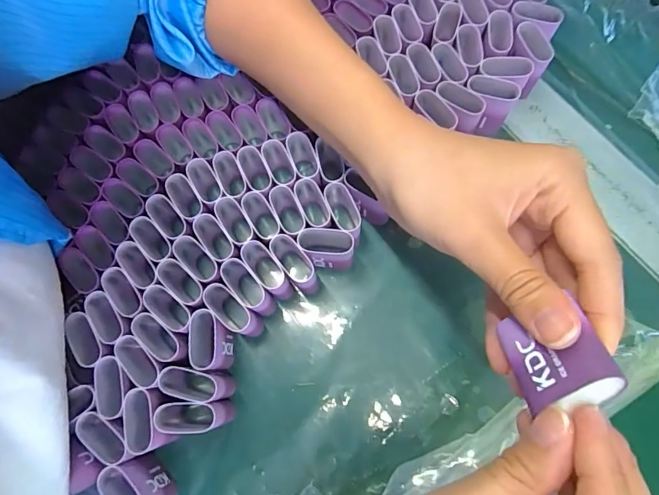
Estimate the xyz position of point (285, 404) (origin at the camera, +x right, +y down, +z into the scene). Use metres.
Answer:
(-0.029, 0.103, 0.278)

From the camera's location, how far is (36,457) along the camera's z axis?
21.6 centimetres

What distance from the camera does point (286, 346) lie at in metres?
0.287

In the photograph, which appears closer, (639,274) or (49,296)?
(49,296)

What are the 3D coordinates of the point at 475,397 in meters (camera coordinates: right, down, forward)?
(0.091, 0.094, 0.263)

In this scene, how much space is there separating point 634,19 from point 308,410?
330 millimetres

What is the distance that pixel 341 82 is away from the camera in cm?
21.1

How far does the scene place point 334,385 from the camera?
28.0 centimetres

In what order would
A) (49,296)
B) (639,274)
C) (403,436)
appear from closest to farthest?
(49,296) < (403,436) < (639,274)

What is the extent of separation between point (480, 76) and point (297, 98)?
0.135 m

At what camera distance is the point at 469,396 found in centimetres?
26.4

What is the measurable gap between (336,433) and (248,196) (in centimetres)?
16.2

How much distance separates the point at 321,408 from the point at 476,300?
0.409 feet

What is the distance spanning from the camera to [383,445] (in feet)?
0.864

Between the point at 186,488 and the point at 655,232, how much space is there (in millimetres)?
351

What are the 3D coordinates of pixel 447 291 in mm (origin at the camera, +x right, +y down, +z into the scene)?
(80, 30, 286)

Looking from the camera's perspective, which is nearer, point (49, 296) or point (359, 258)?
point (49, 296)

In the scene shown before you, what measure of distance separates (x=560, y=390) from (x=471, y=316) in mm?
130

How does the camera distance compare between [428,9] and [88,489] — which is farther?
[428,9]

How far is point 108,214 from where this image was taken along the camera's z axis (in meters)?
0.292

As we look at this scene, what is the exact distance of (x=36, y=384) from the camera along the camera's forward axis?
0.210m

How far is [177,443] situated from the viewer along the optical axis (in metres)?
0.267

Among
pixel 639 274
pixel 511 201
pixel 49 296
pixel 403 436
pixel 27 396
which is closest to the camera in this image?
pixel 511 201
